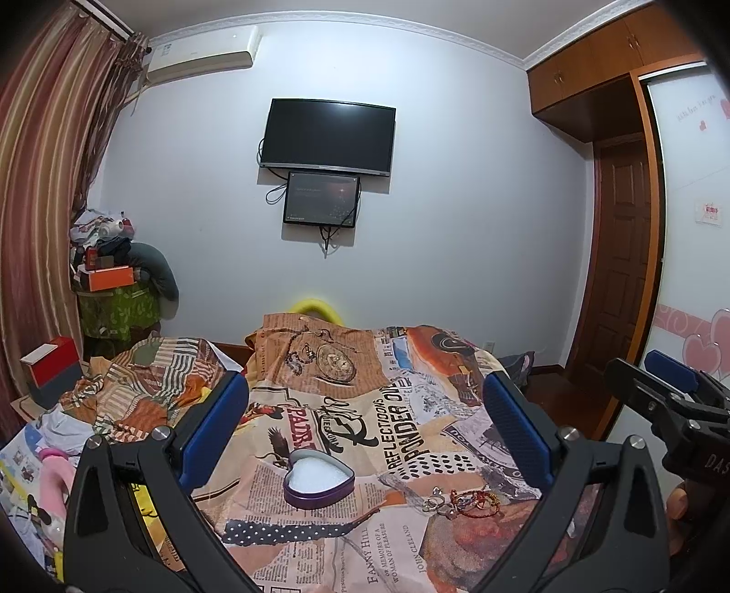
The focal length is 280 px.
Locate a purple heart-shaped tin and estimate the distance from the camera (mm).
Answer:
(319, 481), 323 mm

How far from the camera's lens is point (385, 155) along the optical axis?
144.7 cm

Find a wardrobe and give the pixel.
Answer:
(607,55)

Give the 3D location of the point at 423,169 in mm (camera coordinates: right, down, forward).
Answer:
(348, -757, 1551)

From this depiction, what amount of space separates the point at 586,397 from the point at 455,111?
7.561 feet

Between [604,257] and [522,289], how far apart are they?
788mm

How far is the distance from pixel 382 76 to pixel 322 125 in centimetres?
55.2

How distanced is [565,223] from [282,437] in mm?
2312

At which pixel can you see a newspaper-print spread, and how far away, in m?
[397,411], 0.543 m

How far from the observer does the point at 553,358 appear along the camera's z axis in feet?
6.583

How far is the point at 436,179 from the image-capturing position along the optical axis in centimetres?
157.4

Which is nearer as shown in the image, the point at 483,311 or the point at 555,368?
the point at 483,311

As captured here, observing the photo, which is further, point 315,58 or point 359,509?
point 315,58

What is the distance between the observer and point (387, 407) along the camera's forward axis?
1.801 feet

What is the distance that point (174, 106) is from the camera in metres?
1.239

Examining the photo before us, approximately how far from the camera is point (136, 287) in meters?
1.195

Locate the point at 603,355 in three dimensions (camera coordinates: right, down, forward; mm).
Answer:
(1776, 454, 1499)

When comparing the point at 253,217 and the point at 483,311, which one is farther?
the point at 483,311

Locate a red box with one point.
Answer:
(50, 372)

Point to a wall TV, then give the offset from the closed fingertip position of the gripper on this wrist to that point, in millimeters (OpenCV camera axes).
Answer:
(326, 137), offset (-218, -912, 1254)

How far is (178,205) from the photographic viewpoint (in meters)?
1.407

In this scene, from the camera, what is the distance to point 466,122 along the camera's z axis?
1508mm
